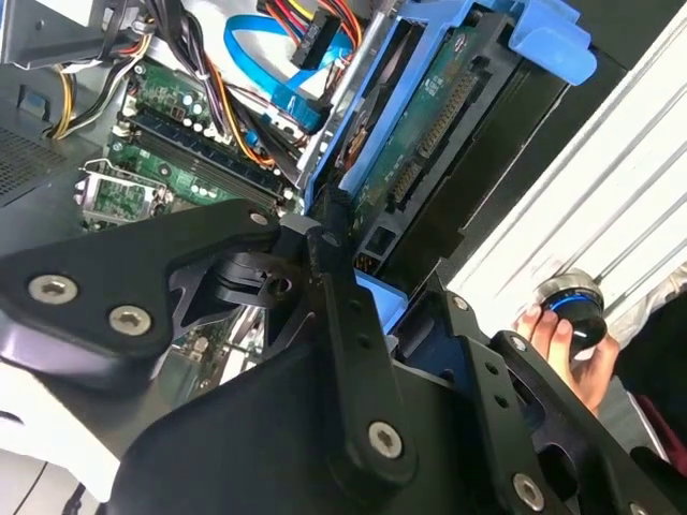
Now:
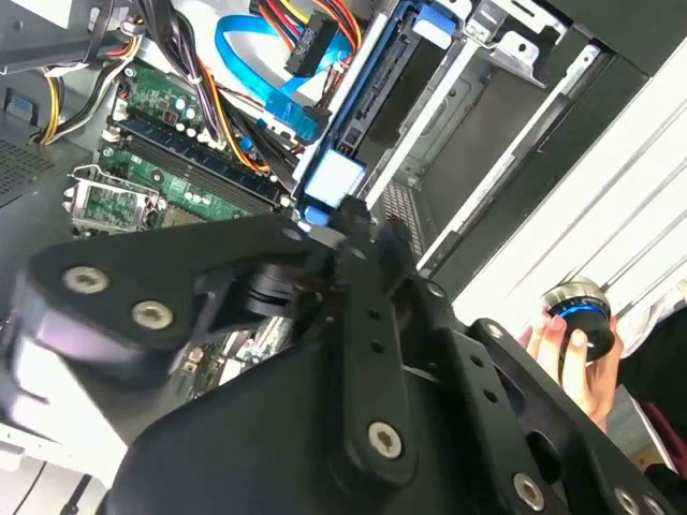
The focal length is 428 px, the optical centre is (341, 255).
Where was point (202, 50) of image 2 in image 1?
[210, 48]
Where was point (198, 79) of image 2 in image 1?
[205, 76]
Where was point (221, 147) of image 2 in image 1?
[227, 141]
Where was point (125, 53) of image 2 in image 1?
[135, 51]
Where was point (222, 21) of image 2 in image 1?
[231, 21]
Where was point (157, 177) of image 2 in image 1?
[164, 171]
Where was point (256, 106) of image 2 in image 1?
[260, 102]
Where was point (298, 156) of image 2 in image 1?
[301, 149]
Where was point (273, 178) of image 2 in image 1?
[277, 172]
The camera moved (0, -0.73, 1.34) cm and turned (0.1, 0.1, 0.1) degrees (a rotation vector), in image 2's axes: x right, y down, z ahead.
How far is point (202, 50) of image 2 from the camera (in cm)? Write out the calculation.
In image 1: (210, 48)
Lens distortion: small
Without the rotation = (210, 48) rotated by (-0.1, -0.1, -0.1) degrees = (209, 49)
Shift in x = 209 - 202 = 7 px, too small to triangulate
Estimated depth: about 33.1 cm
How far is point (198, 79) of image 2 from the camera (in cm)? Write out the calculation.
In image 1: (205, 76)
Lens distortion: small
Without the rotation = (205, 76) rotated by (-0.1, -0.1, -0.1) degrees = (204, 77)
Shift in x = 204 - 198 = 6 px, too small to triangulate
Estimated depth: about 26.9 cm
